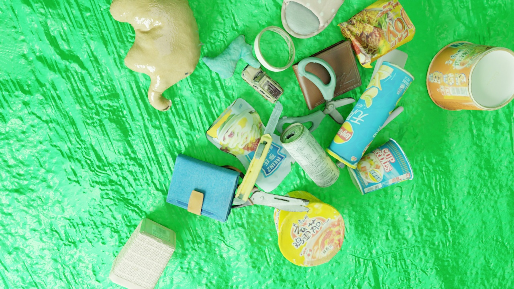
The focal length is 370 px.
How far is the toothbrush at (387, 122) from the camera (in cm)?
79.7
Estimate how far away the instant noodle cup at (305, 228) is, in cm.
76.9
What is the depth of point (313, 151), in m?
0.718
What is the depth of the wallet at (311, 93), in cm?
74.2
